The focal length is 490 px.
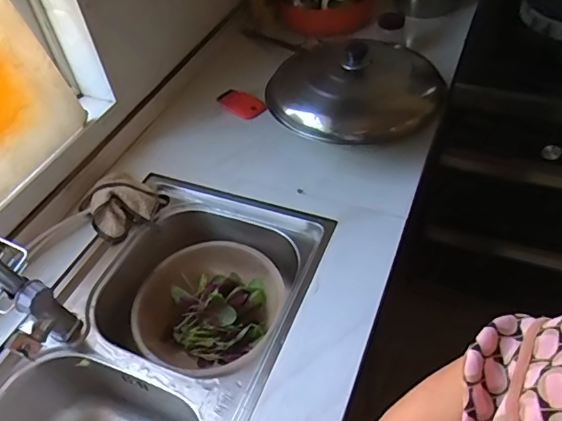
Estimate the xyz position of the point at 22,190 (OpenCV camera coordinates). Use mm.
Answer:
(-426, -34, 793)

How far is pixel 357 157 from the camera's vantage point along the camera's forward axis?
852 mm

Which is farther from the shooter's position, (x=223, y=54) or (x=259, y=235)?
(x=223, y=54)

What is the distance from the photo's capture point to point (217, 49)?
1294 mm

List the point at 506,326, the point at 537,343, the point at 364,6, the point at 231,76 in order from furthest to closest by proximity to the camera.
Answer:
the point at 231,76 → the point at 364,6 → the point at 506,326 → the point at 537,343

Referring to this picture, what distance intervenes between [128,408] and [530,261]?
3.437 ft

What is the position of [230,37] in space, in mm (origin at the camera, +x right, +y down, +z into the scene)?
(-133, -455, 1272)

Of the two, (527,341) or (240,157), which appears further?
(240,157)

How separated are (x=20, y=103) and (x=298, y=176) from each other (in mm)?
470

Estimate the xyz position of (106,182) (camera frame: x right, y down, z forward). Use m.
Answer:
(-0.322, -0.052, 0.889)

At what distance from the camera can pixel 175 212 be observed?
0.89 meters

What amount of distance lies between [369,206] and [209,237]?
29.6 cm

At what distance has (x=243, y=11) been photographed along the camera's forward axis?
127.0 centimetres

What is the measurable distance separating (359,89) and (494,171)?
0.45 m

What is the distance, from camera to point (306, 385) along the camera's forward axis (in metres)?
0.65

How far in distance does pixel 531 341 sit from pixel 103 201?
0.71 metres

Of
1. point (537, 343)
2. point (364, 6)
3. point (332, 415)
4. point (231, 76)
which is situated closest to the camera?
point (537, 343)

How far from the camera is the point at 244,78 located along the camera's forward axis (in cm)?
131.1

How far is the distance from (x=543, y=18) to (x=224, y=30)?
772 mm

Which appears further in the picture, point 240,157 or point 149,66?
point 149,66

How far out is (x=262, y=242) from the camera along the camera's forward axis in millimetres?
884

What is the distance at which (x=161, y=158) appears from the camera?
0.98 meters

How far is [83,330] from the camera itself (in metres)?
0.75
